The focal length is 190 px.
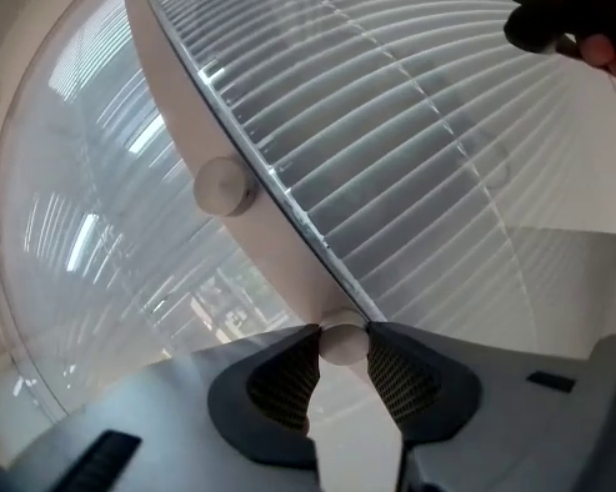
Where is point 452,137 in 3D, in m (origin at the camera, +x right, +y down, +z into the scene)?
(0.119, -0.092, 0.115)

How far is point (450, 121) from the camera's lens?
0.372 feet

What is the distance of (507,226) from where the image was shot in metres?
0.117

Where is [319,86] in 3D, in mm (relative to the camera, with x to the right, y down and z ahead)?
(4, -125, 121)

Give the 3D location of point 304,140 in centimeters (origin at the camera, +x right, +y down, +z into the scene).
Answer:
(-0.5, -7.6, 12.5)

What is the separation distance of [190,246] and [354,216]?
0.399 ft

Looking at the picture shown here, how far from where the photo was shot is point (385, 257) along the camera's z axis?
0.423 feet

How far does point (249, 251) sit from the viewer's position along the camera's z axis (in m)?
0.107

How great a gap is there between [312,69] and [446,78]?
0.408 ft

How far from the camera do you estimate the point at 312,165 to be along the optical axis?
126 millimetres

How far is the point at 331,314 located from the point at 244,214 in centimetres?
7.8

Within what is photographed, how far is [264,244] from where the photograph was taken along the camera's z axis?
0.106 meters

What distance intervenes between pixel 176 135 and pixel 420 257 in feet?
0.641

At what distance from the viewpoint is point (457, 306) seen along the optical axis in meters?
0.128

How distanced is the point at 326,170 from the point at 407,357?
4.74 inches

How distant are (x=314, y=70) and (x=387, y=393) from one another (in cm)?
22.5

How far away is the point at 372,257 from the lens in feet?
0.424

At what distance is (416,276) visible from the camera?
5.05 inches
